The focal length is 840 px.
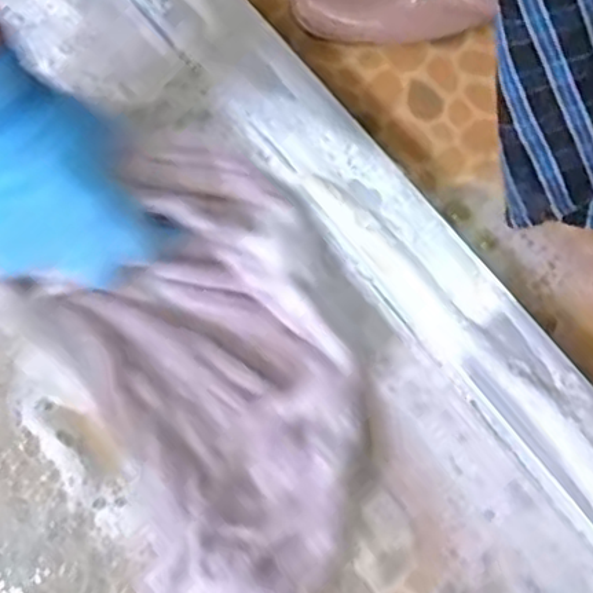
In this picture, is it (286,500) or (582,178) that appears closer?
(582,178)

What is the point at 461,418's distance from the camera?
45.9cm

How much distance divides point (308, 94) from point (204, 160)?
0.078m

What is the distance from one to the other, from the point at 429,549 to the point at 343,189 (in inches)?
7.93

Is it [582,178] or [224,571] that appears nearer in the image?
[582,178]

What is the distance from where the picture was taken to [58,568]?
44.7 centimetres

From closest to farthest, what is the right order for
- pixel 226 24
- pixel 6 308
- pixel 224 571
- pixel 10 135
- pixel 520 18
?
1. pixel 520 18
2. pixel 10 135
3. pixel 224 571
4. pixel 6 308
5. pixel 226 24

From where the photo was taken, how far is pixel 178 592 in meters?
0.431

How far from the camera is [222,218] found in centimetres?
46.8

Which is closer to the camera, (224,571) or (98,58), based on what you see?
(224,571)

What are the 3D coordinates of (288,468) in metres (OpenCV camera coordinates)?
(-0.004, 0.089, 0.445)

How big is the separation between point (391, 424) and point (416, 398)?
20 millimetres

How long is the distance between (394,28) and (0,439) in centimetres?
33.7

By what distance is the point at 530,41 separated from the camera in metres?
0.303

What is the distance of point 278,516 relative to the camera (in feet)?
1.438

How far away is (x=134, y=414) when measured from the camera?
463 mm

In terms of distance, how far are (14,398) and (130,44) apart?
23.2 cm

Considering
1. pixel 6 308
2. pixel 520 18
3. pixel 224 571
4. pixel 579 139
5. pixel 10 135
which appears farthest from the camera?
pixel 6 308

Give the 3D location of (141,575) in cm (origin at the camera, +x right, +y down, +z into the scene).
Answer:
(-8.0, 14.2, 44.3)

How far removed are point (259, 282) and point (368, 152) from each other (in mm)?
104

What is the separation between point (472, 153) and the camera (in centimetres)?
51.9

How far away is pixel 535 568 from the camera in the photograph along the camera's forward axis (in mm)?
445

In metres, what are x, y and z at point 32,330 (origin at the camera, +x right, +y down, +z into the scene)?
(-0.148, 0.019, 0.476)
